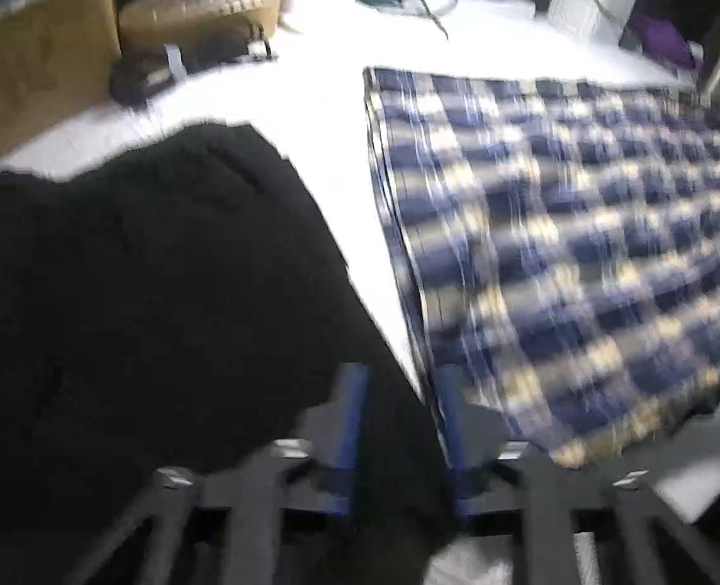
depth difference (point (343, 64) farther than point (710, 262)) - 11.6 centimeters
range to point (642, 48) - 41.0 centimeters
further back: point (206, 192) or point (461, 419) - point (206, 192)
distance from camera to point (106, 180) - 18.9 centimeters
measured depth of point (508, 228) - 20.4 centimeters
